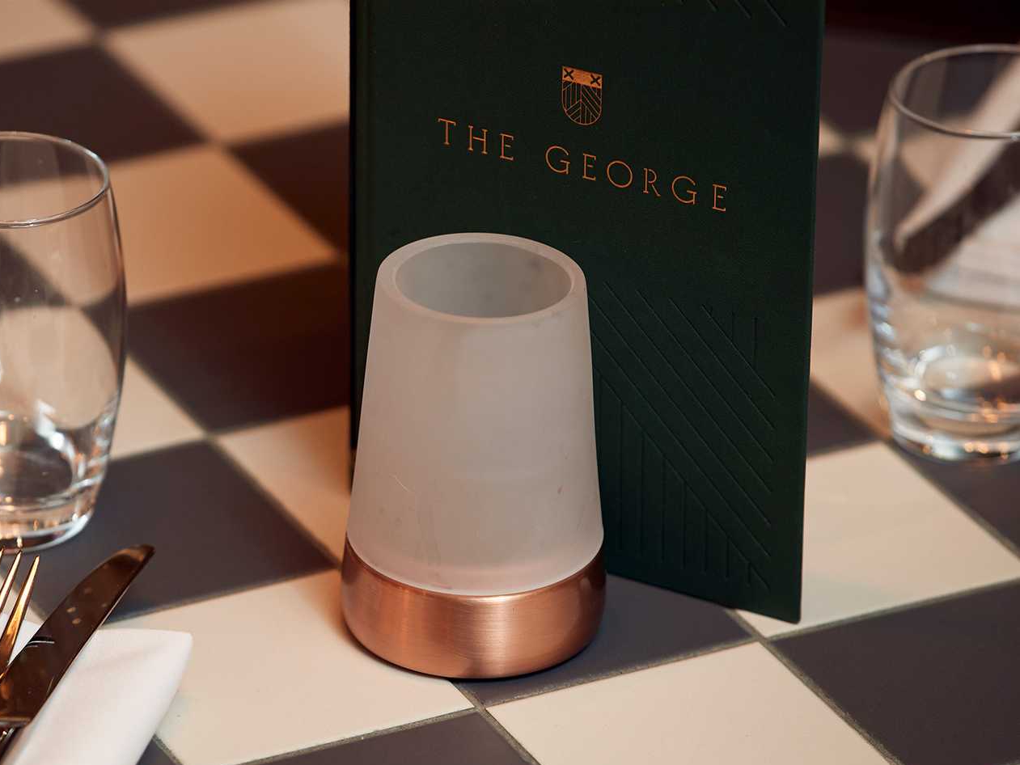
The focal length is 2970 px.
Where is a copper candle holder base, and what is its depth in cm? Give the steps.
Location: (471, 622)
Endpoints: (344, 619), (597, 624)
Span in pixels = sqrt((597 - 344)**2 + (624 - 619)**2) = 253 px
Actual span ~ 7.6 cm
Distance from the camera = focal length * actual span / span in pixels = 2970 * 7.6 / 253 = 89.2 cm
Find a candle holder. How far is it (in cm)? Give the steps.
Location: (475, 463)
Endpoints: (471, 677), (483, 234)
Span in pixels = sqrt((483 - 471)**2 + (677 - 234)**2) = 443 px
Actual span ~ 13.0 cm
Distance from the camera = focal length * actual span / span in pixels = 2970 * 13.0 / 443 = 87.2 cm
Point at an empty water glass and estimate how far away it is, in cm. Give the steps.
Location: (4, 333)
Endpoints: (4, 132), (8, 543)
Span in pixels = sqrt((8 - 4)**2 + (543 - 132)**2) = 411 px
Actual span ~ 13.1 cm
Distance from the camera = focal length * actual span / span in pixels = 2970 * 13.1 / 411 = 94.7 cm
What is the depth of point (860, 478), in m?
1.00
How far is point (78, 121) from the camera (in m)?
1.22
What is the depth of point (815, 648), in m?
0.91
